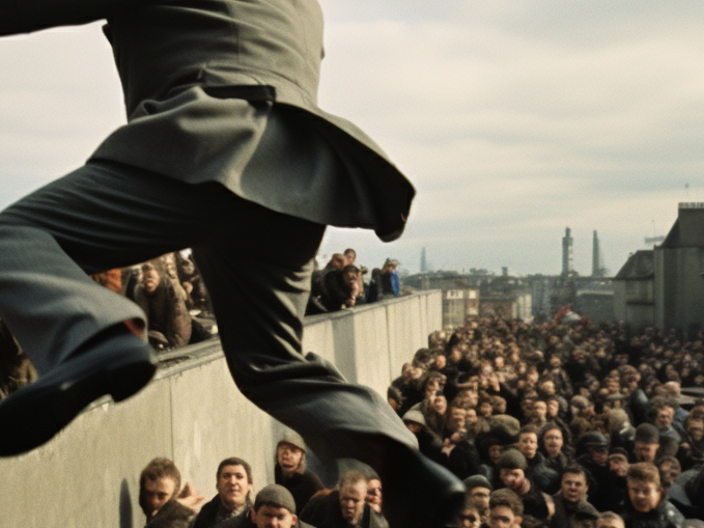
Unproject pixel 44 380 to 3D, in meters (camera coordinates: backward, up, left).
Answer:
(-1.75, -0.20, 0.52)

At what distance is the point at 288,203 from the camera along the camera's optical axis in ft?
7.33

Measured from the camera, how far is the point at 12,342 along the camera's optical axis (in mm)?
5080

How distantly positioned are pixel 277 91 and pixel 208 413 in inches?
229

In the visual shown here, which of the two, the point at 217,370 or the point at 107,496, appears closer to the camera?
the point at 107,496

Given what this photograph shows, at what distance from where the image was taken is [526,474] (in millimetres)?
8475

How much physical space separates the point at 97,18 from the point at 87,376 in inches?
30.3

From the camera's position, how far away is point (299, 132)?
2.33 meters

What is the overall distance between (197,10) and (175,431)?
496 centimetres

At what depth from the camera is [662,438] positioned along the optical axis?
32.7ft

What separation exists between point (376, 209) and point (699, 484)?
6.89m

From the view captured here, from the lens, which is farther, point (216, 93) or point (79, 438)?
point (79, 438)

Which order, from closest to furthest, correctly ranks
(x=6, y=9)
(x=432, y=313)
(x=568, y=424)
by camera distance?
(x=6, y=9) < (x=568, y=424) < (x=432, y=313)

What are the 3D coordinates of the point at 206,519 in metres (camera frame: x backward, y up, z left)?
(-6.41, -1.54, 0.88)

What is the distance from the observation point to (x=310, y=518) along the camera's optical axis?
23.2 ft

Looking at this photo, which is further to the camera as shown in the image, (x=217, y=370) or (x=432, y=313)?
(x=432, y=313)

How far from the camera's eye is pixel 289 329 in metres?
2.50

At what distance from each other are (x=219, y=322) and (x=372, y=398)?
0.40 m

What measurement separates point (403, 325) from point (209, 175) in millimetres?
24516

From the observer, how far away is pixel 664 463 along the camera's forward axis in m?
8.95

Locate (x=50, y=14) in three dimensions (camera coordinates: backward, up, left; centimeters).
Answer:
(-198, 48, 58)

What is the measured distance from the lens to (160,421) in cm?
643

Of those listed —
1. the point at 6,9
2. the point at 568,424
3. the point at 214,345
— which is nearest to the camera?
the point at 6,9
